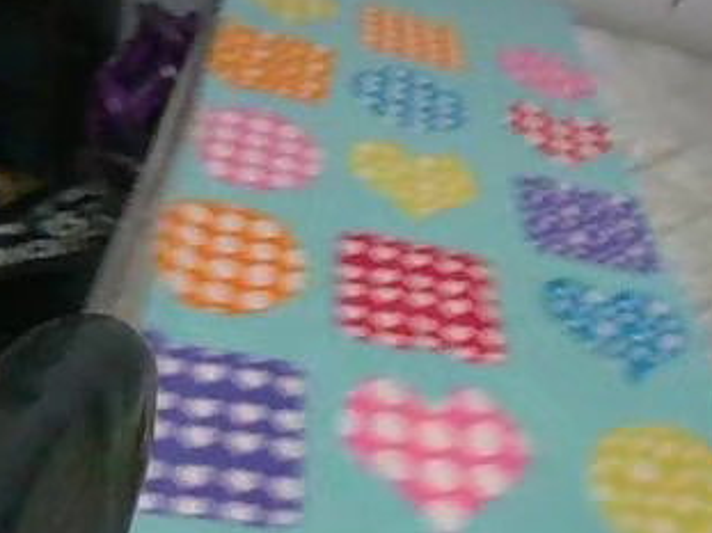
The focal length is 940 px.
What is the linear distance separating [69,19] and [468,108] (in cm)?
45.3

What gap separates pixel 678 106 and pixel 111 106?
714mm

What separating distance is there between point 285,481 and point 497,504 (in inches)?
5.36

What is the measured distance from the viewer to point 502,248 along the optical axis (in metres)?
0.818

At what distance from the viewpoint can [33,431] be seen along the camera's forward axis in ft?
0.236

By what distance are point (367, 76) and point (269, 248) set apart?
347mm

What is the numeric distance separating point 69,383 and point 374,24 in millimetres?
1088

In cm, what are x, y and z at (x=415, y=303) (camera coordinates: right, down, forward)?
(4.7, 2.9, 72.5)

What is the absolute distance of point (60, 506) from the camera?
0.237 feet

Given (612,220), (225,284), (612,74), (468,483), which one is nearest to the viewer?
(468,483)

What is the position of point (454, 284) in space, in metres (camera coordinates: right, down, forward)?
(0.081, 0.016, 0.755)

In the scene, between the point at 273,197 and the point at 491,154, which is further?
the point at 491,154

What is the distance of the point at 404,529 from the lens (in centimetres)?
54.5

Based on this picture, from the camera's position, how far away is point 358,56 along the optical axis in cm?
104.6

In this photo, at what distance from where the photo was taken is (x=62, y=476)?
73 millimetres

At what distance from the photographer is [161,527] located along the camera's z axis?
50.5 centimetres

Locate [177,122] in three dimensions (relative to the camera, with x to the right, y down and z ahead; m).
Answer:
(-0.168, -0.135, 0.897)

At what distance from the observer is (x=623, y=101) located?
1.169 metres

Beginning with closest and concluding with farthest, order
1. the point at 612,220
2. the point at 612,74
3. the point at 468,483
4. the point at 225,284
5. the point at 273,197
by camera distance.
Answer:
the point at 468,483 < the point at 225,284 < the point at 273,197 < the point at 612,220 < the point at 612,74

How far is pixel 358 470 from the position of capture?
0.574 meters

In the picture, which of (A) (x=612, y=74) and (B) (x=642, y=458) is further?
(A) (x=612, y=74)

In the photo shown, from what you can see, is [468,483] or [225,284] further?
[225,284]

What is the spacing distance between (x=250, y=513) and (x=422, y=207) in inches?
15.18
